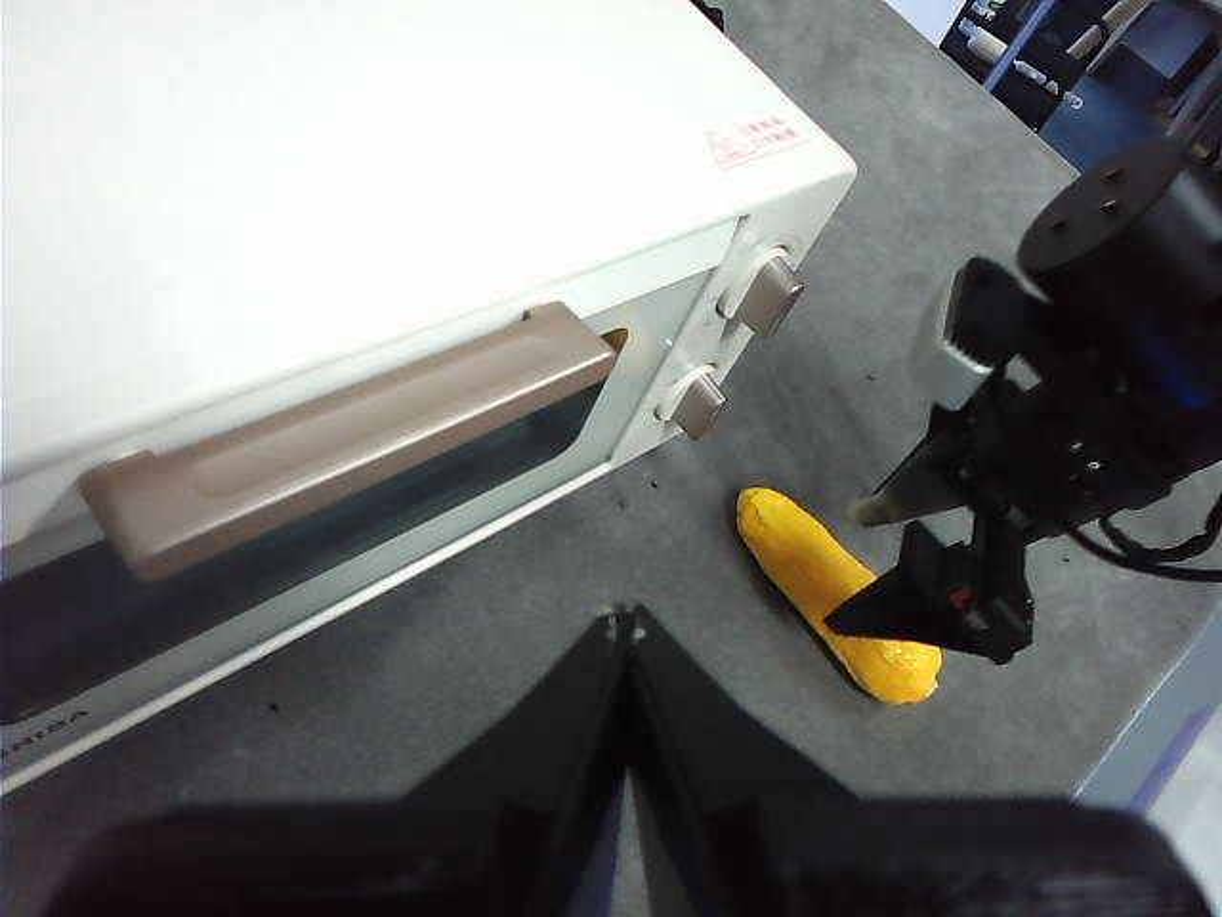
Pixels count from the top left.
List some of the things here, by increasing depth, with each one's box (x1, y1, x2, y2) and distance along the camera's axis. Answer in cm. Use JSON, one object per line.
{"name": "white toaster oven", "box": [0, 0, 853, 789], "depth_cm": 21.4}
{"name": "yellow plush banana", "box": [737, 487, 941, 703], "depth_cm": 44.7}

